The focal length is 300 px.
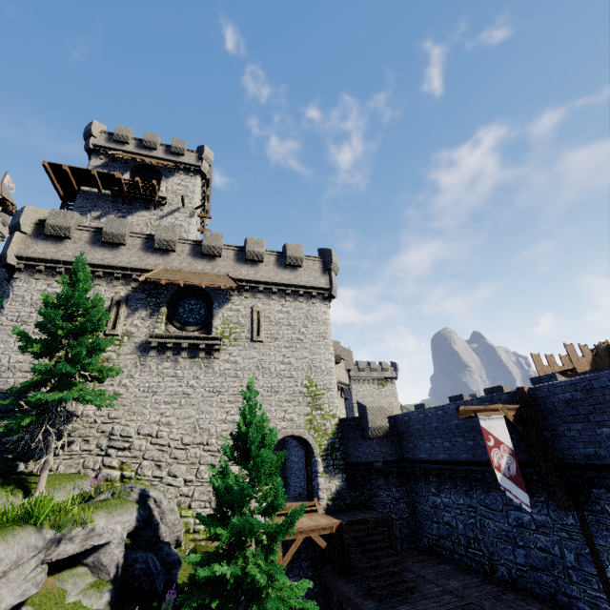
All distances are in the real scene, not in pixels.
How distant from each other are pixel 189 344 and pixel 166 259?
608 centimetres

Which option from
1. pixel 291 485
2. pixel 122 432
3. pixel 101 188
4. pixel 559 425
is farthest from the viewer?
pixel 101 188

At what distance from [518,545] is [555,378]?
7.45 meters

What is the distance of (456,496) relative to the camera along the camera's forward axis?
1507 centimetres

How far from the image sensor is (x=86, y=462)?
14.4m

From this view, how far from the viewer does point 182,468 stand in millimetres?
15641

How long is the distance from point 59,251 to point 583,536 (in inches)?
1090

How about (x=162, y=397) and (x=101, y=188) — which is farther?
(x=101, y=188)

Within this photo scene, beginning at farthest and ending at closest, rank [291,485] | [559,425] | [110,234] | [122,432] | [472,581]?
[291,485] > [110,234] > [122,432] > [472,581] > [559,425]

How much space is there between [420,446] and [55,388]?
702 inches

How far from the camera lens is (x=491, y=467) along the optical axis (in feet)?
42.7

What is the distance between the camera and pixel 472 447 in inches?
544

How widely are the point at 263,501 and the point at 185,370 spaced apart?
1001 cm

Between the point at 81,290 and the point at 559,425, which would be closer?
the point at 559,425

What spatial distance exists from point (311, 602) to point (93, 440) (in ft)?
41.0

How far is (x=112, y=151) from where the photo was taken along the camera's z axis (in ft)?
95.9

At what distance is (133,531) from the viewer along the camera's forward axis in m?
10.8

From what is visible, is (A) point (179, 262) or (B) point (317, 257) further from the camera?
(B) point (317, 257)

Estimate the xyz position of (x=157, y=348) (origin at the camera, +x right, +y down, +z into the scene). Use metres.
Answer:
(-8.79, 2.59, 18.20)

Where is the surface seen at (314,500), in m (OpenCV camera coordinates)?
(0.51, 11.07, 17.23)

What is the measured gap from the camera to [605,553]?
9.52 m

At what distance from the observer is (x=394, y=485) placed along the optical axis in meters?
18.2

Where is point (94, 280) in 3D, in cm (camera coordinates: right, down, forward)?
(-1292, -149, 1875)
